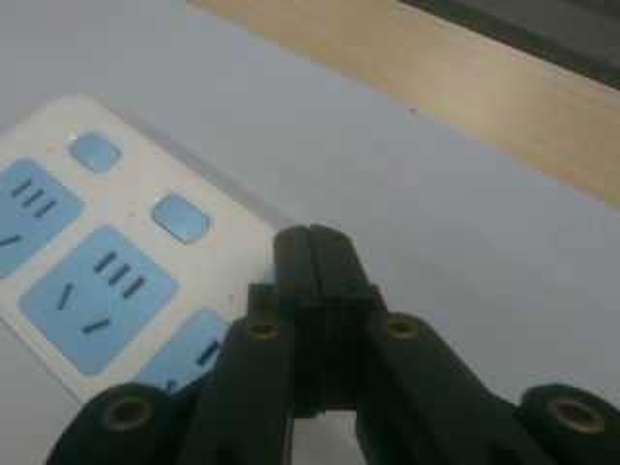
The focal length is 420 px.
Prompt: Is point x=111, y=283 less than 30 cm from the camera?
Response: Yes

